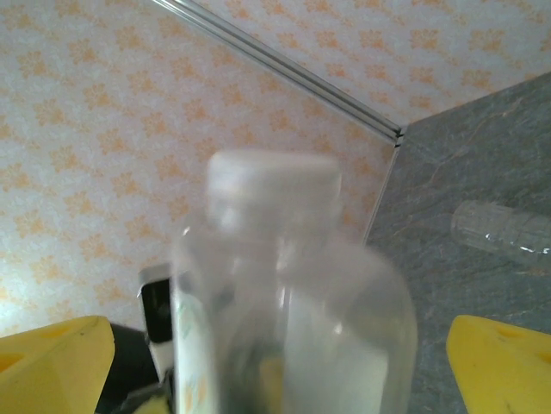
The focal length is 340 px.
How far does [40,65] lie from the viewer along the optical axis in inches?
25.96

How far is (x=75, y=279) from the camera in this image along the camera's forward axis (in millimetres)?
672

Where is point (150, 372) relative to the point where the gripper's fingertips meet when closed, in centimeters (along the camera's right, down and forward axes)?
(-10.0, 9.5, 16.5)

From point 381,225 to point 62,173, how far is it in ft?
2.198

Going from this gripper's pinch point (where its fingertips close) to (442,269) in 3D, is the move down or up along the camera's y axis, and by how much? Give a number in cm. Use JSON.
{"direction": "down", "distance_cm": 6.8}

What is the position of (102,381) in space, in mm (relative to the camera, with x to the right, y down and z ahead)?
(-48, 48, 90)

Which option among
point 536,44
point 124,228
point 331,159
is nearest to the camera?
point 536,44

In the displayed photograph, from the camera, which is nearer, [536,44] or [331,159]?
[536,44]

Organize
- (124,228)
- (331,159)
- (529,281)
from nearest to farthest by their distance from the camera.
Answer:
1. (529,281)
2. (124,228)
3. (331,159)

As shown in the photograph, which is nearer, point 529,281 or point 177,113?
point 529,281

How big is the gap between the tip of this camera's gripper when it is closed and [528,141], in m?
0.552

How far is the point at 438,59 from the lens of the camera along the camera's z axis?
590mm

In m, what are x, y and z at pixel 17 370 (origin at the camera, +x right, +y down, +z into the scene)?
(-0.049, 0.031, 0.063)

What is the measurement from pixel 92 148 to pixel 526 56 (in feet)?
2.584

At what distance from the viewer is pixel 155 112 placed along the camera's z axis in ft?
2.368

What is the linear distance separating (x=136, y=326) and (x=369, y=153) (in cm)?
68.8

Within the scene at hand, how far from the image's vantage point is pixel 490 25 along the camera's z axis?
48.6 centimetres

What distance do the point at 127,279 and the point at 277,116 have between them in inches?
19.42

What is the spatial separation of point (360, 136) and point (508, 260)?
506mm

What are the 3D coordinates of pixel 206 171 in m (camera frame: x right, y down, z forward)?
(-0.163, -0.074, 0.754)

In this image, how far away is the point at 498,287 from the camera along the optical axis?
0.437 m

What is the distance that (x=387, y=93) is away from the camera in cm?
75.4

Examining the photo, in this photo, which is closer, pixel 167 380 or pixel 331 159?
pixel 167 380

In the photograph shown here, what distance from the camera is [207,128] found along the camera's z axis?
755 millimetres

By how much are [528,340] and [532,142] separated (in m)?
0.525

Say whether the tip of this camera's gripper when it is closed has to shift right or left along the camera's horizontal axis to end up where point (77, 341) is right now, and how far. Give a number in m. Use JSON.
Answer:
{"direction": "left", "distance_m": 0.048}

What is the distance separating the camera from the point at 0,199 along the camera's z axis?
0.636 metres
